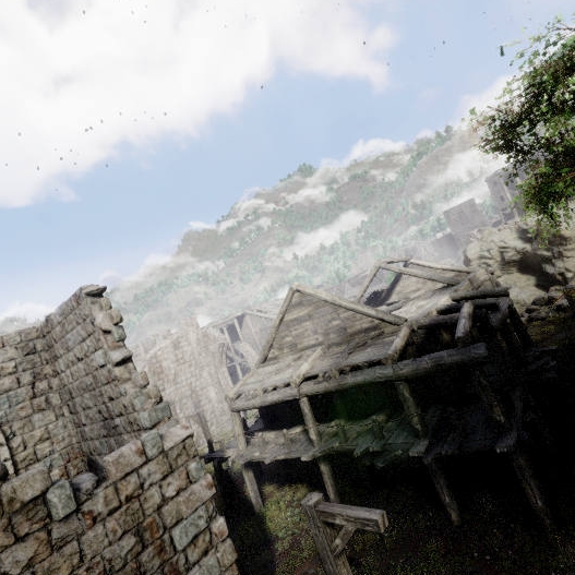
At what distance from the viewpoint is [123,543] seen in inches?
238

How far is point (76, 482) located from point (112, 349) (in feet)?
10.2

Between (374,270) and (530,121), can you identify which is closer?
(530,121)

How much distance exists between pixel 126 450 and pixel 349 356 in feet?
28.9

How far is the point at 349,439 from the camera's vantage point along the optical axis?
13009 mm

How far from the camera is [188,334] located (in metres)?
34.1

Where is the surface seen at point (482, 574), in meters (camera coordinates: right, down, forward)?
(4.85, 7.09, 8.80)

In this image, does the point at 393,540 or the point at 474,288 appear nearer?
the point at 393,540

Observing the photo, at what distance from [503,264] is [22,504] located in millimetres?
35157

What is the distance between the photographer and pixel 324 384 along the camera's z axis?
43.3 feet

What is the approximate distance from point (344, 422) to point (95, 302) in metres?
10.7

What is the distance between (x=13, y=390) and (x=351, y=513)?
9.87m

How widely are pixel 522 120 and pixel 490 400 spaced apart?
7207 mm

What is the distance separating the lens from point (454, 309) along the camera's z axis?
1416 cm

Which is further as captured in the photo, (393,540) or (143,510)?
(393,540)

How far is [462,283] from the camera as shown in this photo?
64.6ft

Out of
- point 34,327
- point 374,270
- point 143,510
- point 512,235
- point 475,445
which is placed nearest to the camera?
point 143,510

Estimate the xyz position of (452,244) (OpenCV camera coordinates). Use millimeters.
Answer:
(34363, -8829, 71348)

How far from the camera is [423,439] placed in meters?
10.8

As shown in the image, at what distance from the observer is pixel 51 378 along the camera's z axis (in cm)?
1082

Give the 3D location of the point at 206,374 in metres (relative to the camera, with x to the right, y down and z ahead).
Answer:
(-7.64, 8.33, 33.97)

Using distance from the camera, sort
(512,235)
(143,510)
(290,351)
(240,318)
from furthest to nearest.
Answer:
(240,318) → (512,235) → (290,351) → (143,510)

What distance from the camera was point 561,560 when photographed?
8.08m
